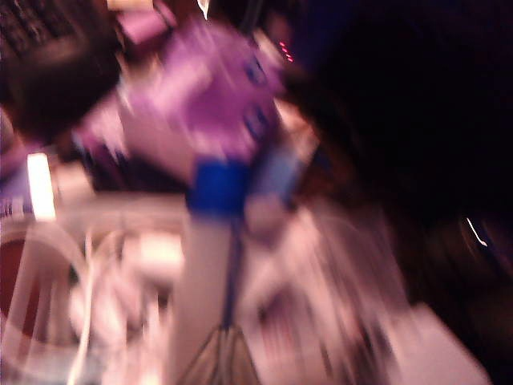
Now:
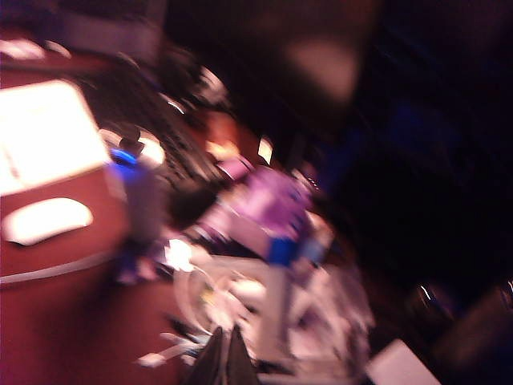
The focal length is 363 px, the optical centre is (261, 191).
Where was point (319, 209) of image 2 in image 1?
[295, 96]
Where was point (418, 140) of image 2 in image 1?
out of view
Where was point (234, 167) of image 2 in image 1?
[143, 19]
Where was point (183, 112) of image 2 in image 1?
out of view
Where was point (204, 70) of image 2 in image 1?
out of view
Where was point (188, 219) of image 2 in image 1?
[61, 116]
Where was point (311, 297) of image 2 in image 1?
[285, 271]
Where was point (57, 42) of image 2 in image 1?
out of view
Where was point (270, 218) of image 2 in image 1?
[205, 115]
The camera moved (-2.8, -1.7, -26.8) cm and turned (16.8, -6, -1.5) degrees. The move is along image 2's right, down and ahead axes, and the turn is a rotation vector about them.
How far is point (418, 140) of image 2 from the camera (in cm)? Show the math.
Match in image 1: out of view, so can't triangulate
Depth: about 84.5 cm
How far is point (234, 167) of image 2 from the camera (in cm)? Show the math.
Match in image 1: (143, 19)
Lens distortion: small
Without the rotation = (143, 19) rotated by (-16.8, 6, 1.5) degrees = (195, 137)
Shift in x = 195 - 234 = -39 px
Pixels from centre = 195 - 261 = -66 px
Depth = (focal length * move right - pixels from centre * move ahead) / shift = (363 * (-2.8) - (-66) * (-26.8)) / (-39) = (-1016.4 - 1768.8) / (-39) = -2785.2 / (-39) = 71.4 cm
